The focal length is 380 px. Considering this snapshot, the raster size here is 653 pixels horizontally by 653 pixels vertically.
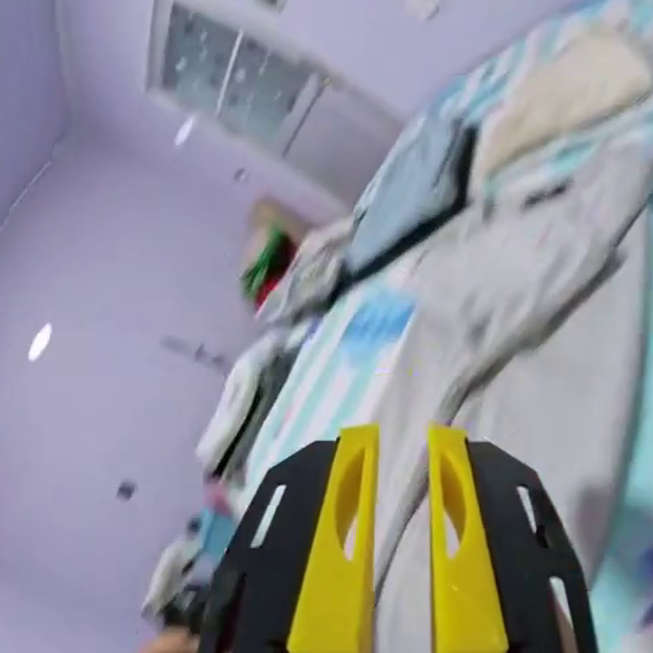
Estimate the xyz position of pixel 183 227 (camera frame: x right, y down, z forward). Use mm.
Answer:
(-1105, -792, 2922)

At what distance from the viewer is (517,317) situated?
32.9cm

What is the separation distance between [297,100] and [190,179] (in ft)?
4.486

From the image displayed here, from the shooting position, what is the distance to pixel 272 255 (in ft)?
8.685

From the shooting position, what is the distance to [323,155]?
2140 mm

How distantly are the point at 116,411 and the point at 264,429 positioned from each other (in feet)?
7.070

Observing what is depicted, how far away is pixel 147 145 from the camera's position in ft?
8.957

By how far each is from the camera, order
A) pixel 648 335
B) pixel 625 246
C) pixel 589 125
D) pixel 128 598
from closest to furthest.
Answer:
1. pixel 648 335
2. pixel 625 246
3. pixel 589 125
4. pixel 128 598

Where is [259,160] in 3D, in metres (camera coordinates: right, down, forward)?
(-0.442, -1.062, 2.401)

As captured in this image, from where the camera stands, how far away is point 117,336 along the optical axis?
262.8 centimetres

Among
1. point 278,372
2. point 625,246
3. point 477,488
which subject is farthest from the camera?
point 278,372

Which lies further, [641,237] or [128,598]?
[128,598]

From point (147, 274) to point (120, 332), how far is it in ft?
1.503

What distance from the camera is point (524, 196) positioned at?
453 mm

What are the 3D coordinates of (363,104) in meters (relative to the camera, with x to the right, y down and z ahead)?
(0.128, -1.065, 1.711)

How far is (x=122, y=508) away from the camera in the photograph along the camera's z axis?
2.377 metres

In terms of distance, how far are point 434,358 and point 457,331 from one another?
0.039 m

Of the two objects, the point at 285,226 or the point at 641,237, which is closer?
the point at 641,237

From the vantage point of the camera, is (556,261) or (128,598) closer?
(556,261)

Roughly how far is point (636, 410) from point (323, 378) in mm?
587

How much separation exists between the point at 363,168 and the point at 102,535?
292.8 centimetres

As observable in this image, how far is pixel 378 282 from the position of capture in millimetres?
771

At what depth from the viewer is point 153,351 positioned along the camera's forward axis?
8.817ft
